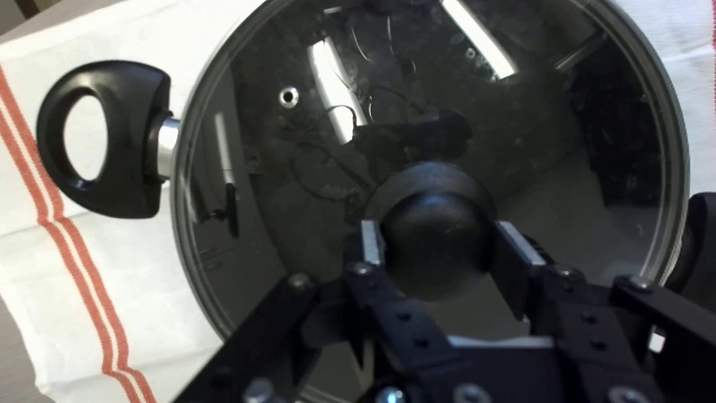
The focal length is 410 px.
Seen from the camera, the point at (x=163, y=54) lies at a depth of 29.4 centimetres.
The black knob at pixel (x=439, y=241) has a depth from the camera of 15.6 centimetres.
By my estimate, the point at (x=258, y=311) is 10.4 centimetres from the camera.
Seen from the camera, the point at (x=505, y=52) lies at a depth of 18.1 centimetres.
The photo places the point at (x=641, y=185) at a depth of 19.4 centimetres.
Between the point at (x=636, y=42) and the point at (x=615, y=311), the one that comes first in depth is the point at (x=615, y=311).
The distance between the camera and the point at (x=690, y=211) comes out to 19.8 centimetres.
